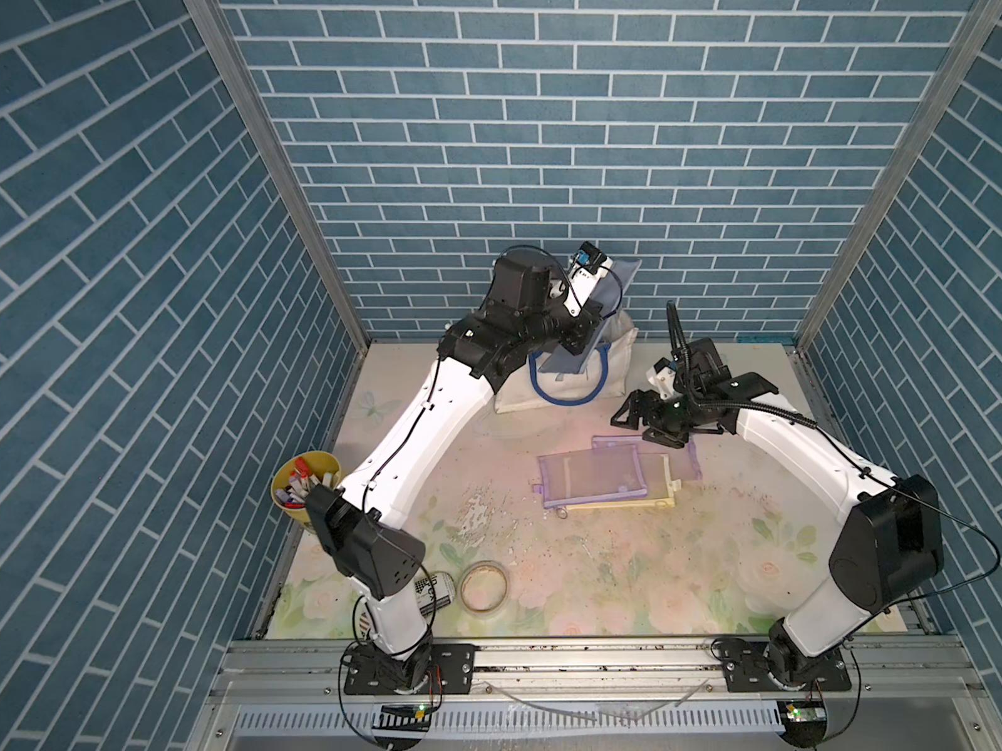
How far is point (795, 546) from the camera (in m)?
0.89
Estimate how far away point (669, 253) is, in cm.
106.0
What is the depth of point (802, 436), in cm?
54.2
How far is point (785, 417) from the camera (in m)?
0.56
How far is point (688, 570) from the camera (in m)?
0.86
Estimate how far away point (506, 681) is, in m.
0.75
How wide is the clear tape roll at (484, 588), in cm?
9.3
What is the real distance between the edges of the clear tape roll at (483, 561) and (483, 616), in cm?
9.0
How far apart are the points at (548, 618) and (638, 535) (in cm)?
22.9
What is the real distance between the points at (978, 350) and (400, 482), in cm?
88.7
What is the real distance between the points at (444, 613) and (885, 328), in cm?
102.7
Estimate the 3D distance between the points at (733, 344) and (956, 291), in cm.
53.5
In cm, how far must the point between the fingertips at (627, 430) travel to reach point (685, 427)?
13.7
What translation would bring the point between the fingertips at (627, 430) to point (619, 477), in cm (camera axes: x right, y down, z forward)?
0.0, 11.0, 12.1
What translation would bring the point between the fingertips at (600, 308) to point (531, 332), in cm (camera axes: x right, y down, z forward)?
-9.8, 5.2, -14.4
